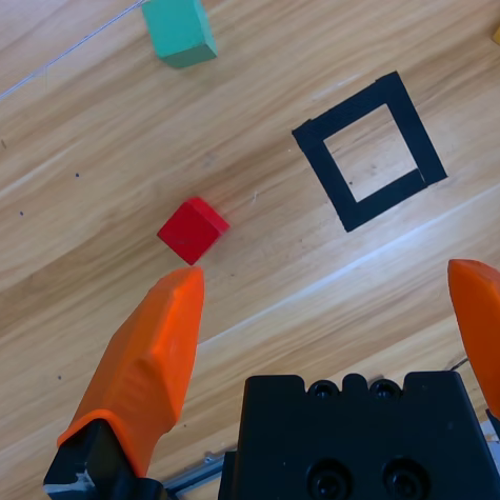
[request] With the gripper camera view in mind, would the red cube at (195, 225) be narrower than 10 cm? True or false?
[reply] True.
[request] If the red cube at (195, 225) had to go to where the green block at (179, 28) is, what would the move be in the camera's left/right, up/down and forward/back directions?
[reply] Left by 0.4 cm; up by 14.6 cm; back by 3.2 cm.
